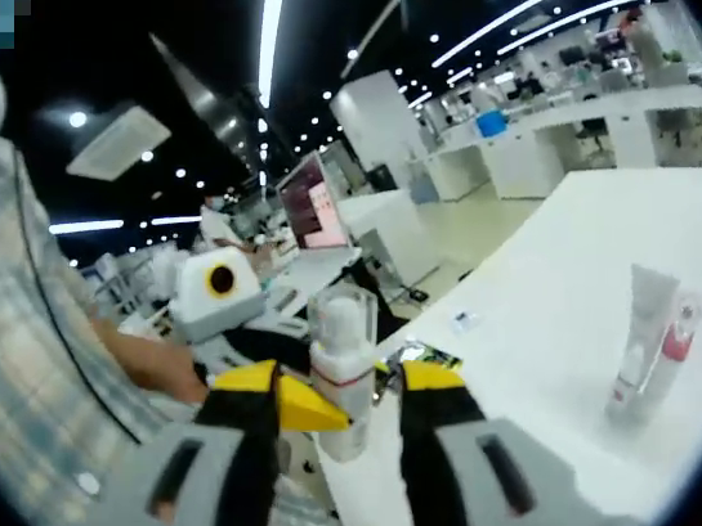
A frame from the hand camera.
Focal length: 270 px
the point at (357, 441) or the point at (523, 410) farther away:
the point at (523, 410)
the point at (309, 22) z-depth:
208.2 centimeters
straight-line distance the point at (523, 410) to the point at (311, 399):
31.5 centimeters
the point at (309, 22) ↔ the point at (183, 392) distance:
338.5 centimeters
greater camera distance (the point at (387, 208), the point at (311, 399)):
the point at (387, 208)
